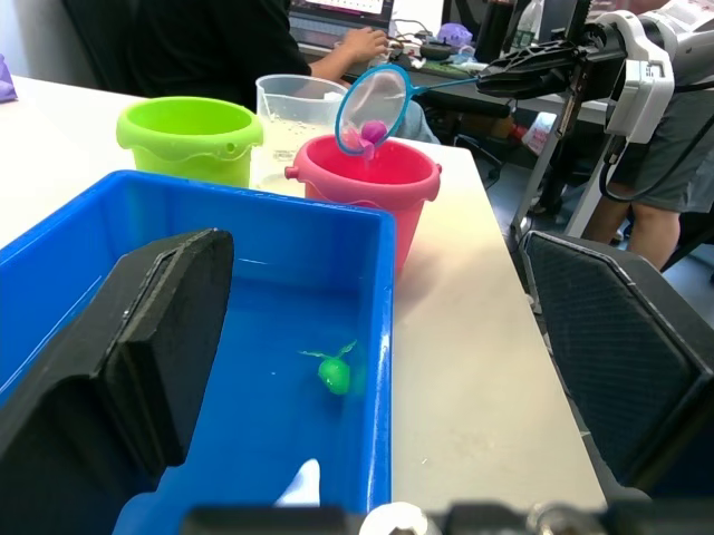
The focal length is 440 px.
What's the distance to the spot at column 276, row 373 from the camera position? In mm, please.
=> Roughly 252mm
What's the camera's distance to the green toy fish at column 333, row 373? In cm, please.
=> Roughly 24.1cm
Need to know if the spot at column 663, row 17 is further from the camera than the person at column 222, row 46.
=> No
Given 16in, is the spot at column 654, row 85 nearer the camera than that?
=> Yes
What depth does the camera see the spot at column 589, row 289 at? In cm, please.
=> Roughly 7.4cm
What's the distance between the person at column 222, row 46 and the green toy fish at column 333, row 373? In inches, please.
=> Roughly 34.2in
